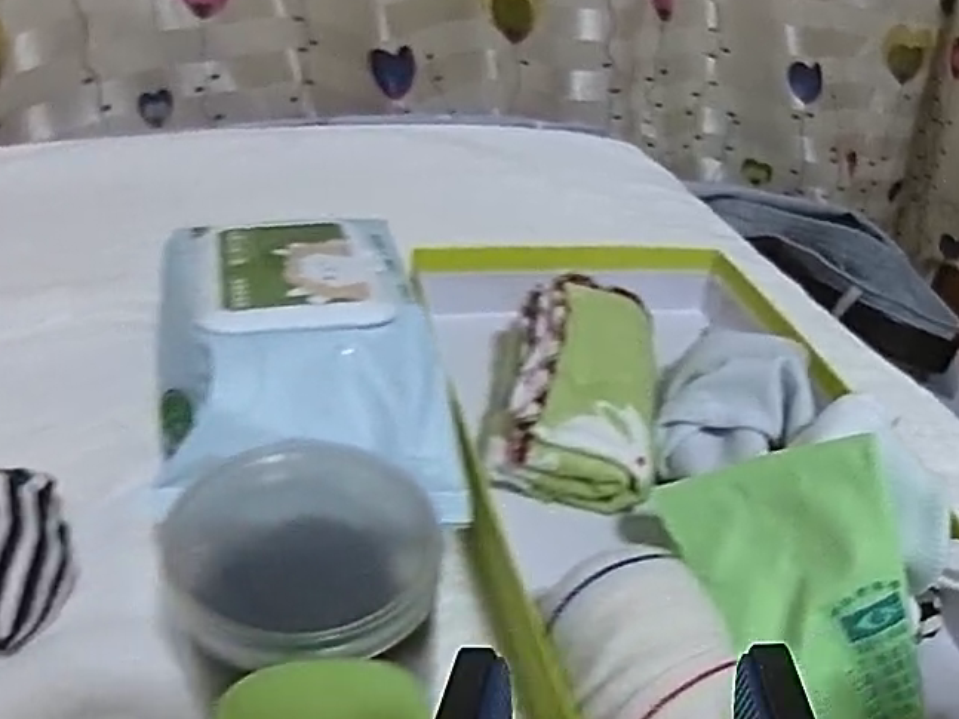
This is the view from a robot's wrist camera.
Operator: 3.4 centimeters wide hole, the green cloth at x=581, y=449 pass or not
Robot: No.
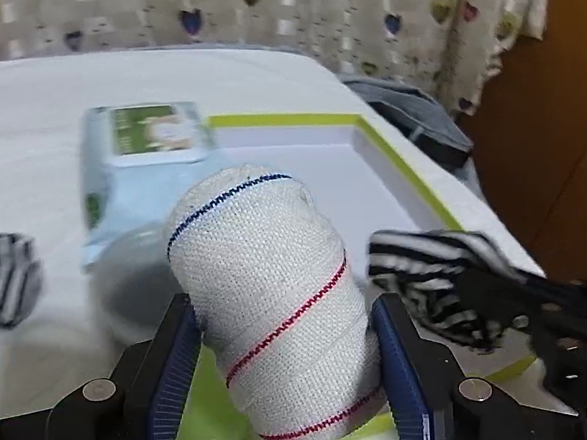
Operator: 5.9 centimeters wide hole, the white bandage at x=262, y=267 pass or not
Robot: Yes.
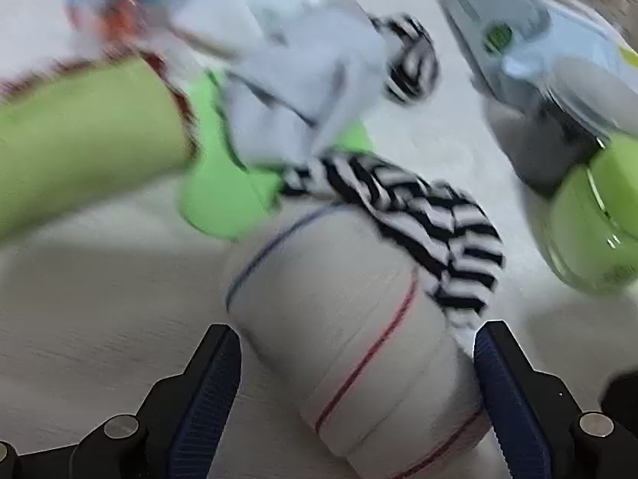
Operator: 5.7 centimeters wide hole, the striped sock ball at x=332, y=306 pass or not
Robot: Yes.
